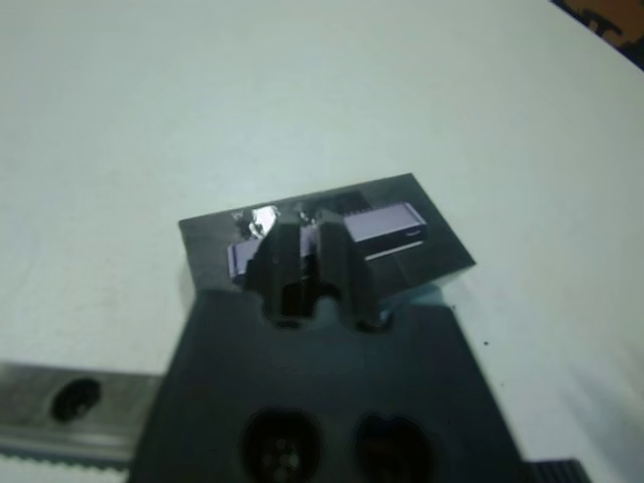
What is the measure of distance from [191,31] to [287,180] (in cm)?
16.3

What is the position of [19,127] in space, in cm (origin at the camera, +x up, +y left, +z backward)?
(6.1, 15.1, -15.1)

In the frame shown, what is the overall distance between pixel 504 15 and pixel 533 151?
323 mm

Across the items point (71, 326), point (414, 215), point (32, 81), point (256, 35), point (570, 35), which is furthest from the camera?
point (570, 35)

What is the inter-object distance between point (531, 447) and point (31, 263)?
8.47 inches

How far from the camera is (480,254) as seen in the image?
0.555 ft

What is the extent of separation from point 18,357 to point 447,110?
0.30 meters

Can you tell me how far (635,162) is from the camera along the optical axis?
10.71 inches

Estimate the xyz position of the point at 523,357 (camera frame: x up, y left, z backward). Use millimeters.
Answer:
(-54, -102, -138)

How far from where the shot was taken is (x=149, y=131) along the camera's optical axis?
0.17 metres

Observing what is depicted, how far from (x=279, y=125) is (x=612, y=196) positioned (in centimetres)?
26.8

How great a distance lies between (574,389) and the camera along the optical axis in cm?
13.5

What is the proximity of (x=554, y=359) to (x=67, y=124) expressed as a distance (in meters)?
0.28

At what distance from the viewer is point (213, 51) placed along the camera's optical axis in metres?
0.22

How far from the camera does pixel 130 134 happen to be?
0.16 meters

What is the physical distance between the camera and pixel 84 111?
0.543 ft

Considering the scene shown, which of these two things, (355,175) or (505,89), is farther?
(505,89)

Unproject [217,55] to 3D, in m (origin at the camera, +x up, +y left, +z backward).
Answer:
(0.139, 0.066, -0.220)

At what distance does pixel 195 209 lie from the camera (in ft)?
0.48

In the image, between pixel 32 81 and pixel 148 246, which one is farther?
pixel 32 81

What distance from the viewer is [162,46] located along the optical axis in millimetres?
212

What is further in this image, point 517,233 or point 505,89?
point 505,89

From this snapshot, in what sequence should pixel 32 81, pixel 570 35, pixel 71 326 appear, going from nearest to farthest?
pixel 71 326 < pixel 32 81 < pixel 570 35
